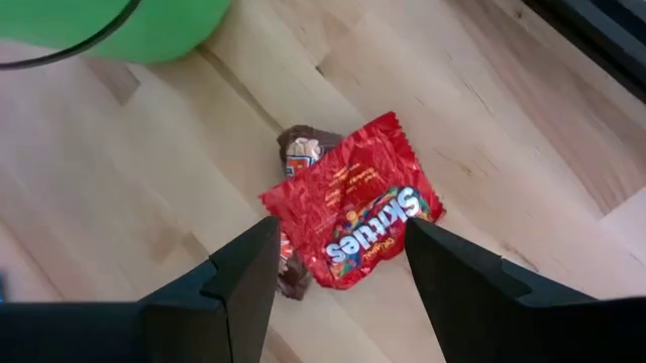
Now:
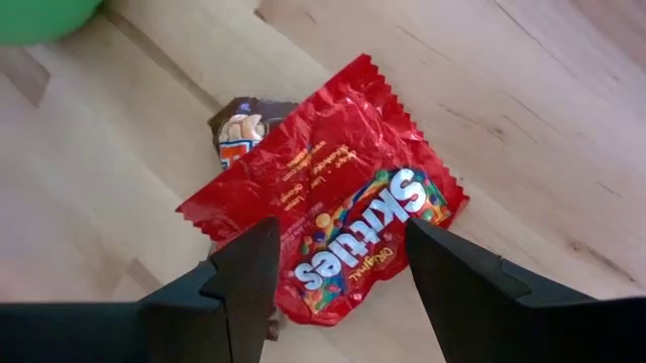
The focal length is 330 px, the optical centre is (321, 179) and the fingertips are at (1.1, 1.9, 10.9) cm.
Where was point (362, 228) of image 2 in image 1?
[376, 223]
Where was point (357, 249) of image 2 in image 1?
[371, 237]
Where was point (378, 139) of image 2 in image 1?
[393, 166]
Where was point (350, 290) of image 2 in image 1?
[362, 265]
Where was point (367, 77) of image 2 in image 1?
[391, 125]
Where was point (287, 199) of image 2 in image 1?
[328, 198]
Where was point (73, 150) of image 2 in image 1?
[152, 147]
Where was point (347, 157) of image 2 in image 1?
[372, 176]
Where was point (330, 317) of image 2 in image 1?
[345, 283]
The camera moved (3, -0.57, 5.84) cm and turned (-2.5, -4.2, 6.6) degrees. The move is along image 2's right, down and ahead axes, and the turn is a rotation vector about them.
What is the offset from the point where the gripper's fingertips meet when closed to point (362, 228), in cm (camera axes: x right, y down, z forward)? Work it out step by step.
In image 1: (376, 223)
Lens distortion: small
With the camera's turn undone = (376, 223) rotated by (2.5, 4.2, -6.6) degrees = (405, 201)
Shift in x = 405 − 362 = 43 px
Pixels from centre = 405 − 321 = 84 px
Depth = (focal length × move right − pixels from centre × move ahead) / shift = (330 × 3 − 84 × 5.84) / 43 = (990 − 490.56) / 43 = 499.44 / 43 = 11.6 cm
Right of the camera = (x − centre x) × depth / focal length = (362 − 321) × 11.6 / 330 = 1.4 cm
Down from the camera = (y − centre y) × depth / focal length = (228 − 179) × 11.6 / 330 = 1.7 cm
From the fingertips = (right, down, depth) − fingertips = (1.4, 1.7, 11.6) − (1.1, 1.9, 10.9) = (0.3, -0.2, 0.7) cm
Would the fingertips close on that exact spot? maybe
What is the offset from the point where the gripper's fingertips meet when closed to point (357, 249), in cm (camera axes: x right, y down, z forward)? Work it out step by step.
In image 1: (371, 237)
Lens distortion: small
With the camera's turn undone = (371, 237) rotated by (2.5, 4.2, -6.6) degrees = (401, 215)
Shift in x = 401 − 357 = 44 px
Pixels from centre = 401 − 321 = 80 px
Depth = (focal length × move right − pixels from centre × move ahead) / shift = (330 × 3 − 80 × 5.84) / 44 = (990 − 467.2) / 44 = 522.8 / 44 = 11.9 cm
Right of the camera = (x − centre x) × depth / focal length = (357 − 321) × 11.9 / 330 = 1.3 cm
Down from the camera = (y − centre y) × depth / focal length = (249 − 179) × 11.9 / 330 = 2.5 cm
From the fingertips = (right, down, depth) − fingertips = (1.3, 2.5, 11.9) − (1.1, 1.9, 10.9) = (0.2, 0.6, 1.0) cm
Would the fingertips close on that exact spot? maybe
